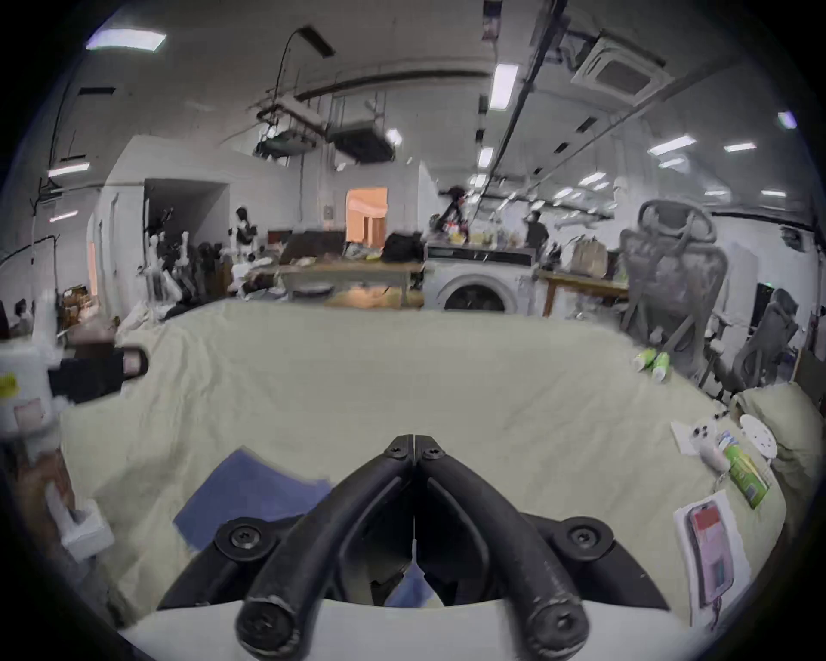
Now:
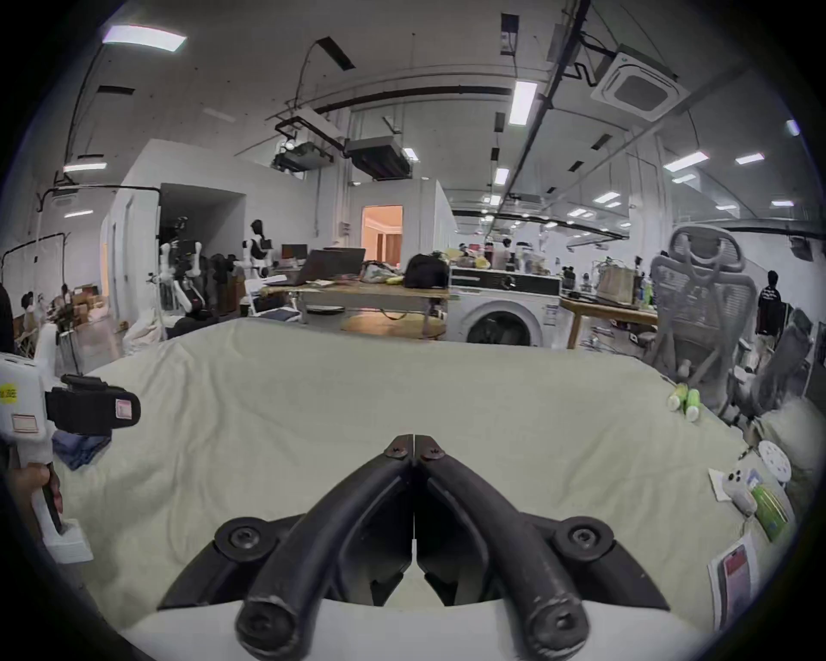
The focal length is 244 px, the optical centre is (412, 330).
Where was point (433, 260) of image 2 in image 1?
[410, 237]
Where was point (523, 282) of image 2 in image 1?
[496, 255]
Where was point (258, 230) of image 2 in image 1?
[243, 217]
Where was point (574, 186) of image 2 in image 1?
[559, 168]
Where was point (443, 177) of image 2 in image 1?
[427, 159]
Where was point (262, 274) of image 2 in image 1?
[249, 259]
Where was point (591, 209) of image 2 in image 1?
[578, 190]
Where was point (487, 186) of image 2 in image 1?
[472, 168]
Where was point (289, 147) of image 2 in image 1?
[271, 135]
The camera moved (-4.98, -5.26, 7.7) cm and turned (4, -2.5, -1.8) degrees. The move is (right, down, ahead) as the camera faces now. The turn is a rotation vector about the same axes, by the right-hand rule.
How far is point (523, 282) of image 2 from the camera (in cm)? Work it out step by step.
In image 1: (496, 255)
Lens distortion: too large to triangulate
Estimated depth ≈ 111.6 cm
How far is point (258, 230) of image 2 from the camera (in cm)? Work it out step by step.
In image 1: (243, 217)
Lens distortion: too large to triangulate
Estimated depth ≈ 299.5 cm
